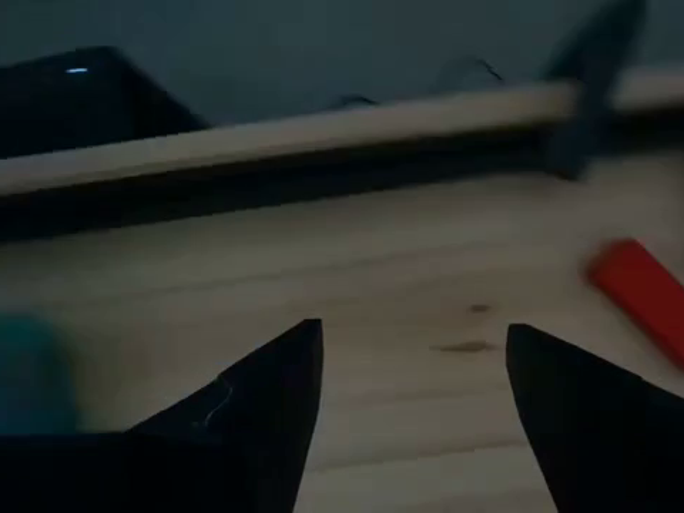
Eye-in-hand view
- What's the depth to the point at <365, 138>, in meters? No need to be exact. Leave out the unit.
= 0.22
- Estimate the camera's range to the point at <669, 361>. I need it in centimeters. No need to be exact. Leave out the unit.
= 22
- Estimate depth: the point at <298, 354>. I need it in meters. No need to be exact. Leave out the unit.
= 0.09
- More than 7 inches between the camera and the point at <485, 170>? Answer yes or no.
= yes
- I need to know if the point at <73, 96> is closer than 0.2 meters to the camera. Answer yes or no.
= no
